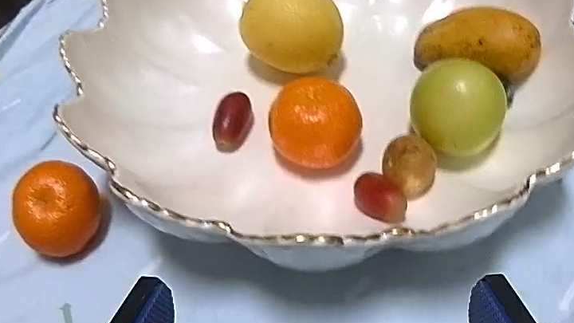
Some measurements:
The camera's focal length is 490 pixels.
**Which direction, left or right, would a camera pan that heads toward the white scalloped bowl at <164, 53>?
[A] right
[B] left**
[B] left

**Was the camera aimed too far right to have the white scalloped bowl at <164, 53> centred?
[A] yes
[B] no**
[A] yes

